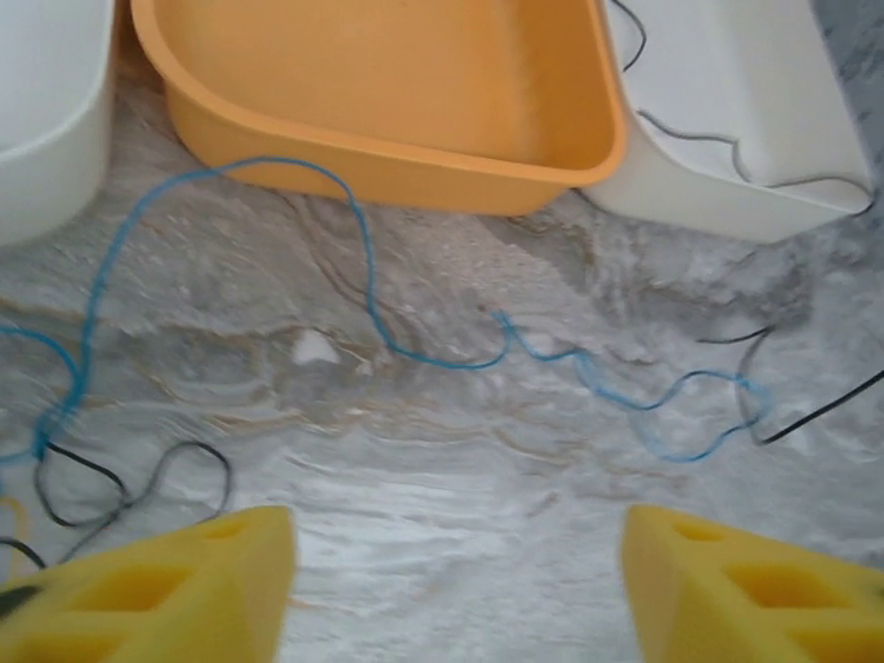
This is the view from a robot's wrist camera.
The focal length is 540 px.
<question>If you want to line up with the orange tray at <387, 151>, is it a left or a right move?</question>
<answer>left</answer>
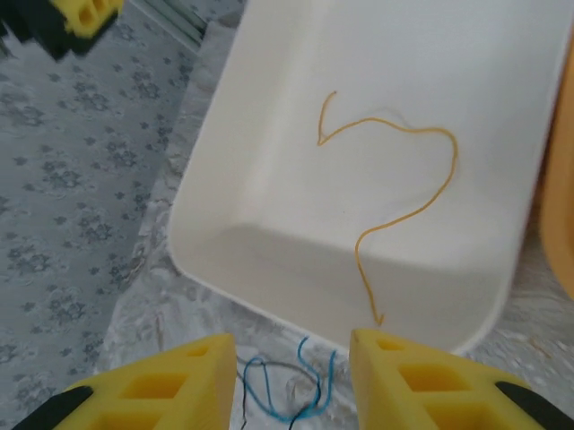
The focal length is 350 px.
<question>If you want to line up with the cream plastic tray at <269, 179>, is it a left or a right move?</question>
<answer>left</answer>
